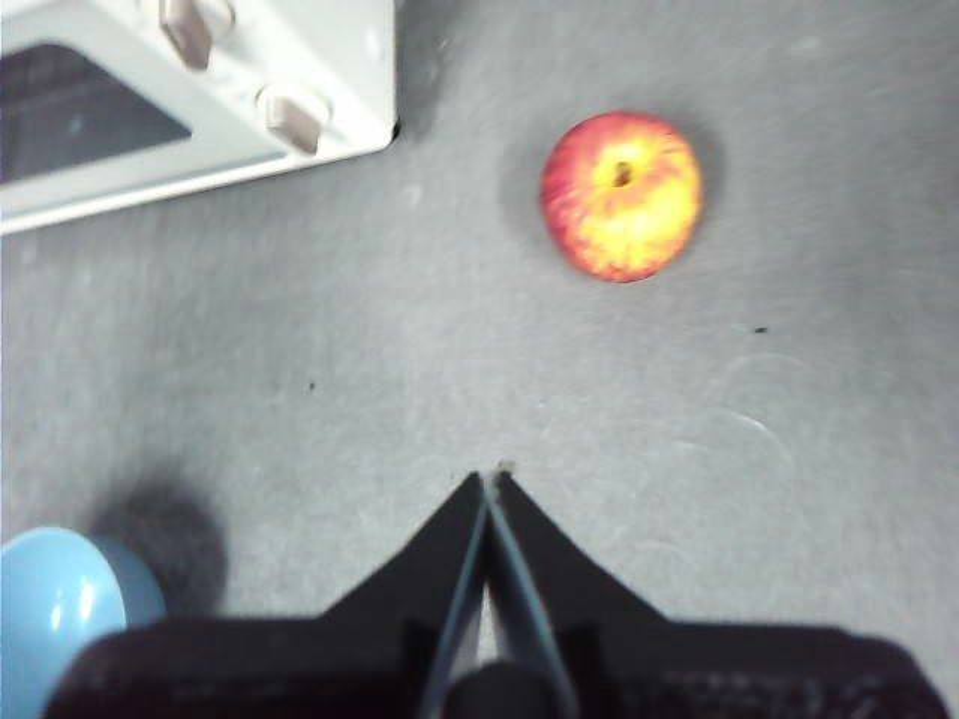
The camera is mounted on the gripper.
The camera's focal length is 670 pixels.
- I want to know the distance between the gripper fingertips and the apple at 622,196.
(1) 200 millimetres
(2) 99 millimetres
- (1) 200 millimetres
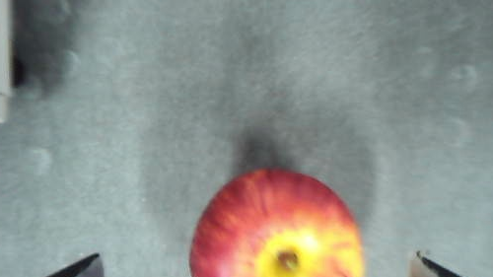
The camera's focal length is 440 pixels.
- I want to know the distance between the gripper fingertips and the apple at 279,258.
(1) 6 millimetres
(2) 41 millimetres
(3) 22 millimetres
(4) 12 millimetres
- (2) 41 millimetres
